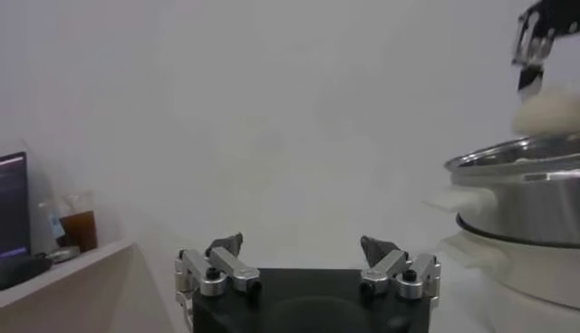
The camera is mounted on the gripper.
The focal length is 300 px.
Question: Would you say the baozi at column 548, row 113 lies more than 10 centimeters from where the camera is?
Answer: yes

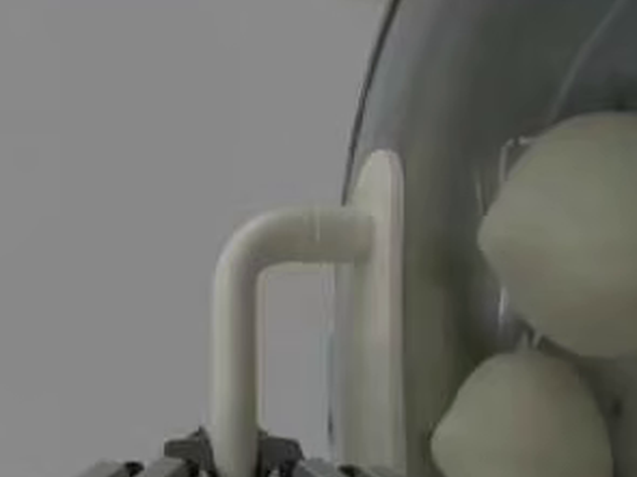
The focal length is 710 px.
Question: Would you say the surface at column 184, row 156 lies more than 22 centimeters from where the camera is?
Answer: yes

